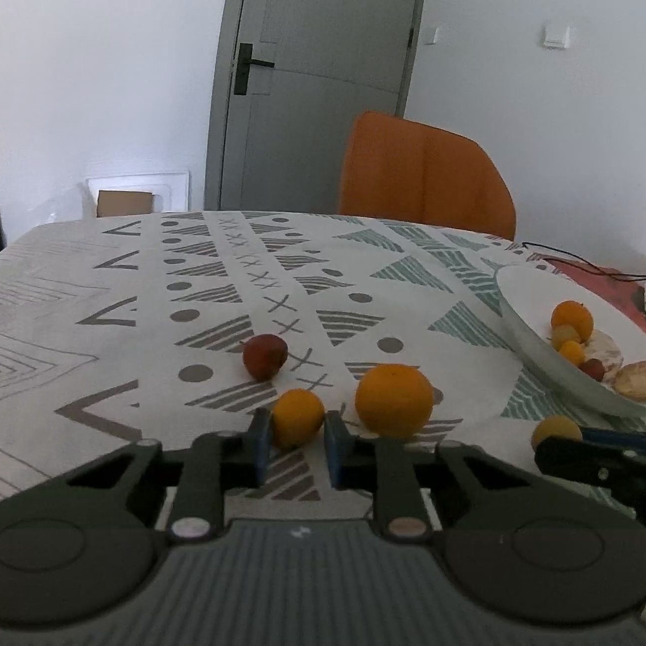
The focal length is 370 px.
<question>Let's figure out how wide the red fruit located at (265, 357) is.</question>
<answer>The real-world width of the red fruit located at (265, 357) is close to 2.5 cm.</answer>
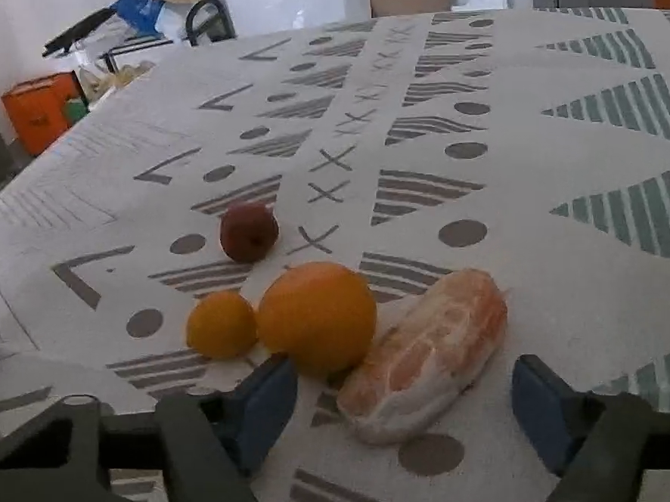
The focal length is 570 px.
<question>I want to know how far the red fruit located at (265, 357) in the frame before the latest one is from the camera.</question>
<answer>The distance from the camera to the red fruit located at (265, 357) in the frame before the latest one comes out to 19.2 cm.</answer>
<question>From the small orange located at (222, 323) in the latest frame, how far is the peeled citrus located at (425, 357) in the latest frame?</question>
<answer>From the small orange located at (222, 323) in the latest frame to the peeled citrus located at (425, 357) in the latest frame it is 7.5 cm.</answer>
